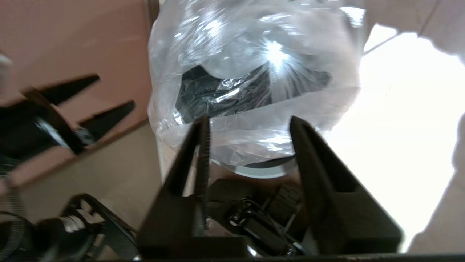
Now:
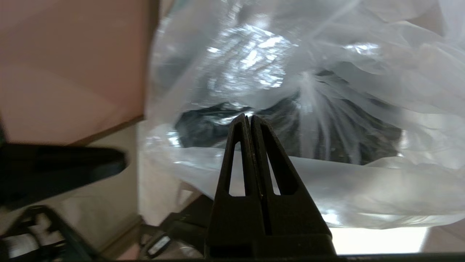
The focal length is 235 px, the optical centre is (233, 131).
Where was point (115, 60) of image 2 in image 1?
[131, 67]
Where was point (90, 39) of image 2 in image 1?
[108, 52]
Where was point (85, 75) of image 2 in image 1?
[108, 83]
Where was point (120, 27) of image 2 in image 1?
[132, 38]
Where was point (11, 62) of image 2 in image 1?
[51, 79]
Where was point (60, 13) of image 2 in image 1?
[83, 33]
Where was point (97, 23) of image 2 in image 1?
[113, 37]
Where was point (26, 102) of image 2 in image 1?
[64, 111]
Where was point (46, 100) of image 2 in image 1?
[79, 108]
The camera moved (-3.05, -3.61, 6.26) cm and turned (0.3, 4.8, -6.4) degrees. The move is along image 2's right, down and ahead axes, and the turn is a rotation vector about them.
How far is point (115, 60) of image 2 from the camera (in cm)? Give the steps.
Match in image 1: (131, 67)
Lens distortion: small
Without the rotation = (131, 67) rotated by (-0.3, -4.8, 6.4) degrees = (115, 53)
Disparity in y = 53 − 60 = -7 px, too small to triangulate
Depth by eye ≈ 58.3 cm
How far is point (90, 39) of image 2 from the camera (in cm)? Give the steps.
Match in image 1: (108, 52)
Lens distortion: small
Without the rotation = (108, 52) rotated by (-0.3, -4.8, 6.4) degrees = (92, 34)
Disparity in y = 34 − 39 = -5 px, too small to triangulate
Depth by eye ≈ 51.2 cm
